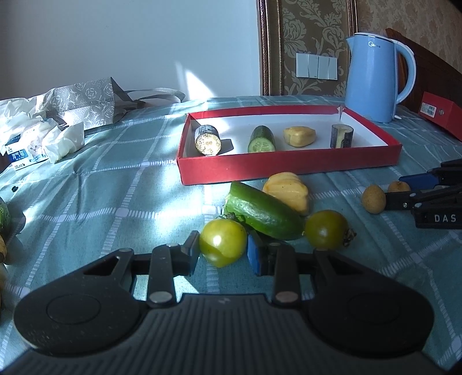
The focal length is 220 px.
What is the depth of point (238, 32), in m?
0.607
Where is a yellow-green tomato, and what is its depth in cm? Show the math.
Pixel: (223, 237)
Endpoints: (211, 220), (235, 261)
Size in pixels = sqrt((235 - 211)^2 + (261 - 220)^2) = 48 px
Actual size ≈ 3.2 cm
Distance from the camera = focal length * actual size / size in pixels = 220 * 3.2 / 48 = 14.7 cm
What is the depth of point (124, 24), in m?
0.552
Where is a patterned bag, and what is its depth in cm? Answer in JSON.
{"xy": [98, 103], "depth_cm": 43.8}
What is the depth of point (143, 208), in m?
0.209
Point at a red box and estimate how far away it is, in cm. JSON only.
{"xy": [236, 124], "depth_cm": 38.3}
